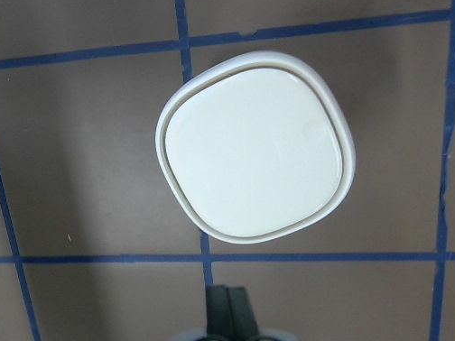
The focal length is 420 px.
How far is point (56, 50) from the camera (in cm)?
42.9
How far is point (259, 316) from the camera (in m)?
0.481
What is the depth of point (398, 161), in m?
0.404
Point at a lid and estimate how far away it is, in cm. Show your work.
Pixel: (256, 155)
Edge pixels: (173, 190), (338, 107)
Apparent size = √((338 - 173)² + (190 - 107)²) = 185 px
Real size ≈ 12.9 cm
Depth = focal length × real size / apparent size = 420 × 12.9 / 185 = 29.3 cm
